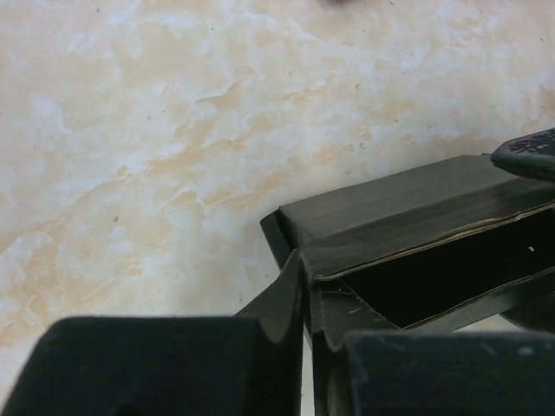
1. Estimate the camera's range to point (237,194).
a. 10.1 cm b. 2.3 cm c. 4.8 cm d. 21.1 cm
d.
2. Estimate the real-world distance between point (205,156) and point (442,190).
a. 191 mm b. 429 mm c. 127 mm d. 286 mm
c.
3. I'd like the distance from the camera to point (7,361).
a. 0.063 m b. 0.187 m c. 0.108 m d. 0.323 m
b.
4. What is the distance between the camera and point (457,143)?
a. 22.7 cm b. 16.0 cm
a.
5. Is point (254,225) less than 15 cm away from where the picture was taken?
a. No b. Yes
a.
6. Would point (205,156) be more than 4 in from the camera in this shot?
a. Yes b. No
a.
